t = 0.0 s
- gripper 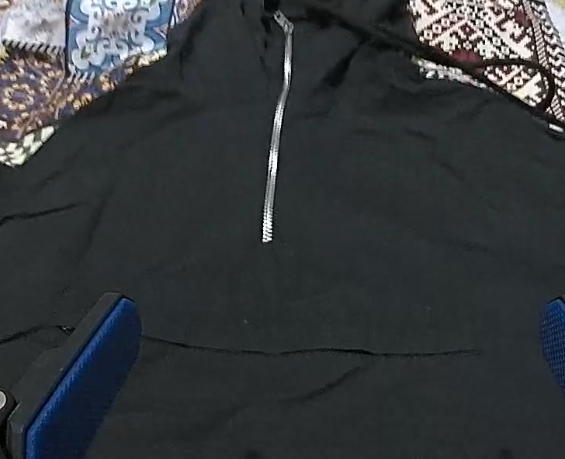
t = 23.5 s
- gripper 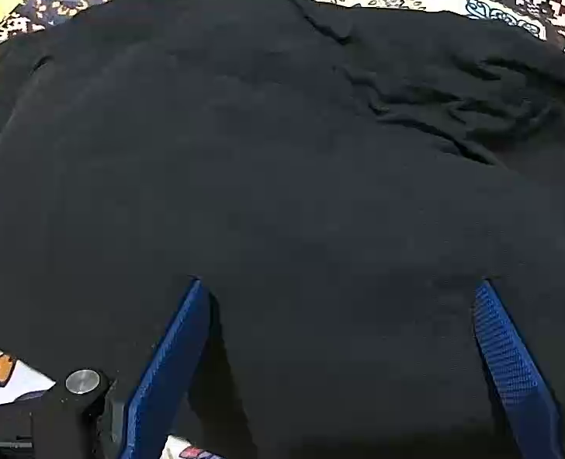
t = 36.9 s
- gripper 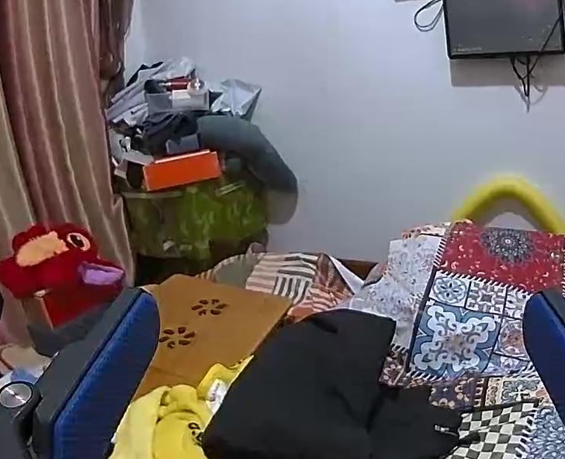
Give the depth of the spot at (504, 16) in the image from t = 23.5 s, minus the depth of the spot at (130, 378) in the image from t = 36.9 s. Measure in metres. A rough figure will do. 0.13
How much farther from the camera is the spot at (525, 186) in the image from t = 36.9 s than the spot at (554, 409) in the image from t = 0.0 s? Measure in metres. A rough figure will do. 1.23
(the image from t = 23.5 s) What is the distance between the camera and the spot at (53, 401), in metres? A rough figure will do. 0.07
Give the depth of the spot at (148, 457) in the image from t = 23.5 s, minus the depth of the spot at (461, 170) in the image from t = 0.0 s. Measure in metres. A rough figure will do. -0.24
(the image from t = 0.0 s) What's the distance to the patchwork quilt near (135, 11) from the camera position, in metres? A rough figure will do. 0.51
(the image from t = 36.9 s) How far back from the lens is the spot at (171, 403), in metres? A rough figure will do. 0.70
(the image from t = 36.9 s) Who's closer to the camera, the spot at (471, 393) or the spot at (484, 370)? spot at (471, 393)
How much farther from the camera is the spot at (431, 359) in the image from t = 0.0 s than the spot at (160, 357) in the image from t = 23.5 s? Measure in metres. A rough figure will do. 0.15
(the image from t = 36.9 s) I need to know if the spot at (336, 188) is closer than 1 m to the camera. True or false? false
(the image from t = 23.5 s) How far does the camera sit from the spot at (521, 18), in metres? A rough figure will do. 0.25
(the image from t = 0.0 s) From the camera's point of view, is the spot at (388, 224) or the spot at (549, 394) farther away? spot at (388, 224)
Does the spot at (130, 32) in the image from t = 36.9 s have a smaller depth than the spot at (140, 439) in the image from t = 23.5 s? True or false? false
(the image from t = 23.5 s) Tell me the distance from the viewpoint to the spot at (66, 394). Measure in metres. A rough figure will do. 0.08
